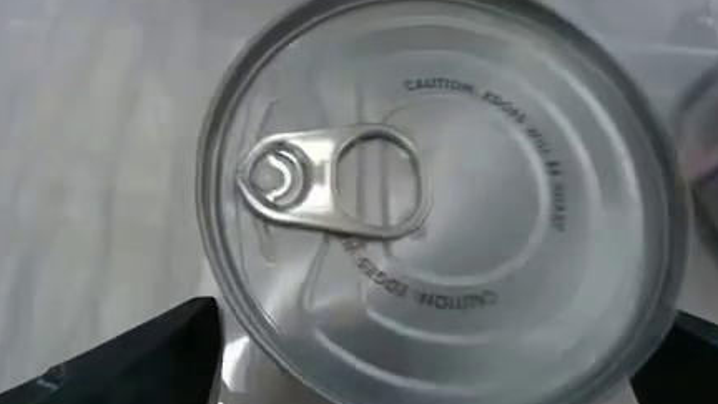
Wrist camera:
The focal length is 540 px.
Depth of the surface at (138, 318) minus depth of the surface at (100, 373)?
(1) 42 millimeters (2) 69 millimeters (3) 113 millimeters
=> 1
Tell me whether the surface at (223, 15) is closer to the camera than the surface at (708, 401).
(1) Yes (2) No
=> 2
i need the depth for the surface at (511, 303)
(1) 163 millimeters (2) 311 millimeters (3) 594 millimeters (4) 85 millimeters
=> 4
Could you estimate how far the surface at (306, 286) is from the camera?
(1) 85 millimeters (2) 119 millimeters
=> 1
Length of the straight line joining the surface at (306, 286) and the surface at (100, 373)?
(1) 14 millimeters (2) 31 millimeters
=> 2
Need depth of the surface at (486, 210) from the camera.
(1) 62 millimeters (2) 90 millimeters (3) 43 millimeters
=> 2
